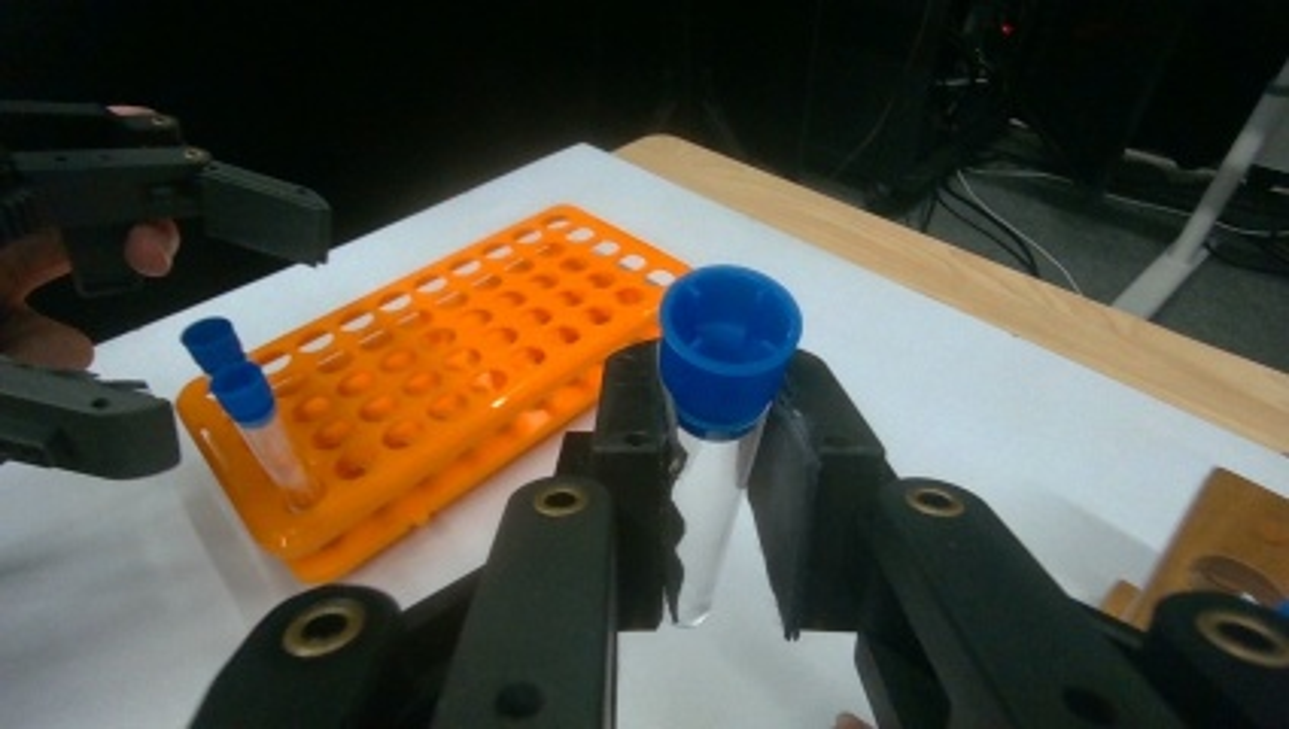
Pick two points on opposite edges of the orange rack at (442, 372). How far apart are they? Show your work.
True size: about 23.7 cm
Opposite edges: (233, 499), (645, 246)
Size in pixels = sqrt((645 - 233)^2 + (499 - 246)^2) = 483 px
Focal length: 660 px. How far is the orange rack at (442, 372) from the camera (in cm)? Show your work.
Distance from the camera = focal length * true size / size in pixels = 660 * 23.7 / 483 = 32.4 cm
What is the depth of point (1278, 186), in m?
1.63
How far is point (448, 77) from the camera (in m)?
1.18
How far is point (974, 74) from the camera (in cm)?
165.7
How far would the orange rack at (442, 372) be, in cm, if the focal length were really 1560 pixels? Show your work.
Distance from the camera = focal length * true size / size in pixels = 1560 * 23.7 / 483 = 76.5 cm
